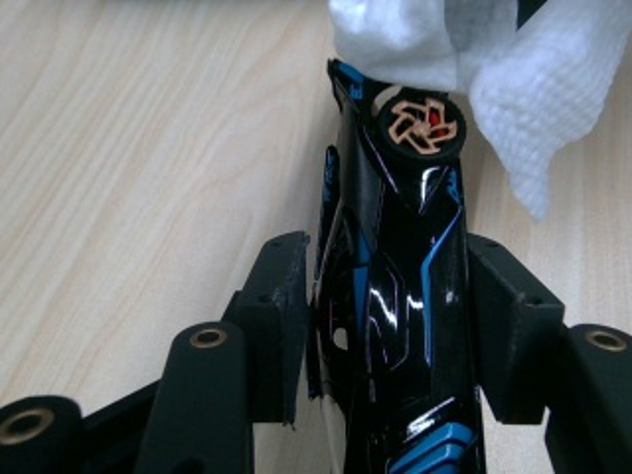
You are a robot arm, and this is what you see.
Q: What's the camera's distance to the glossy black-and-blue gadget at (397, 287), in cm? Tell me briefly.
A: Around 7.5 cm.
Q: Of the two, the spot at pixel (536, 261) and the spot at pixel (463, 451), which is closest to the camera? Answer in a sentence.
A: The spot at pixel (463, 451) is closest.
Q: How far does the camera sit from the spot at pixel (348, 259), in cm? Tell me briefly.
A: Somewhere near 7.9 cm.
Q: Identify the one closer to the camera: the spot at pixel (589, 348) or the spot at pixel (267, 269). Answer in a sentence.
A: The spot at pixel (589, 348) is in front.
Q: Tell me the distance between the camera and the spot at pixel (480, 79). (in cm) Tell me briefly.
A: About 8.9 cm.
